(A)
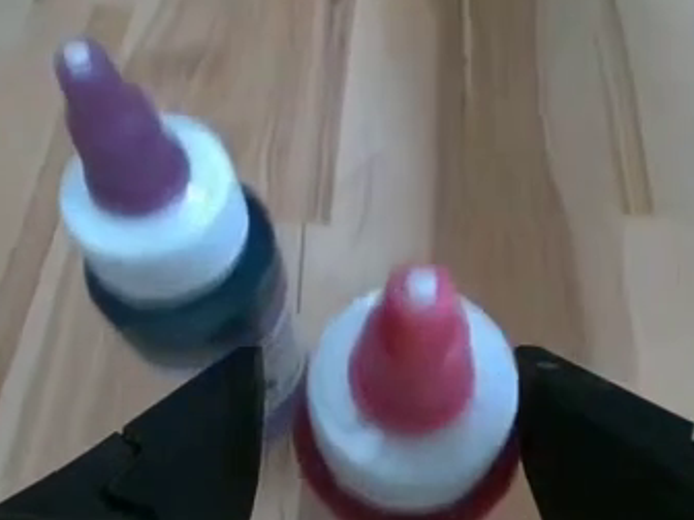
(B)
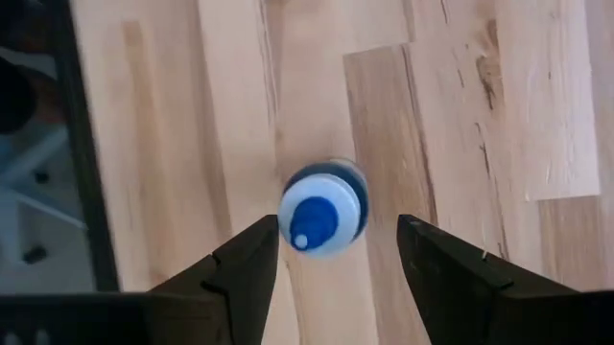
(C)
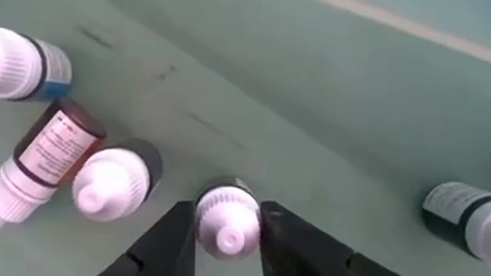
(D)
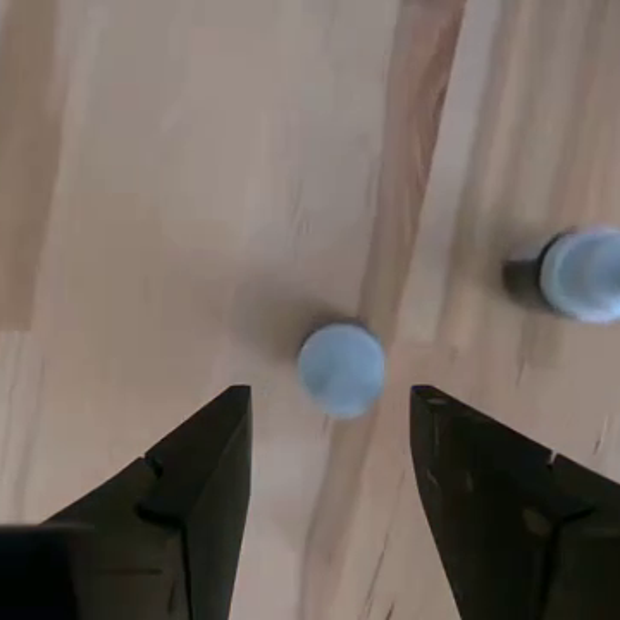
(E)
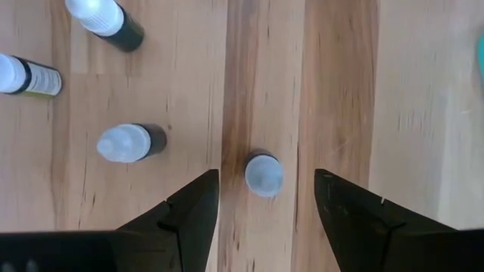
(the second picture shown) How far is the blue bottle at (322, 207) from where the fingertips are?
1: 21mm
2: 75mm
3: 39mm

1: 21mm

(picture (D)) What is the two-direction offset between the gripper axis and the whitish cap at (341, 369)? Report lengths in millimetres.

1mm right, 11mm up

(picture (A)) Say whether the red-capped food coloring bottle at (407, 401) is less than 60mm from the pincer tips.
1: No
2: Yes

2: Yes

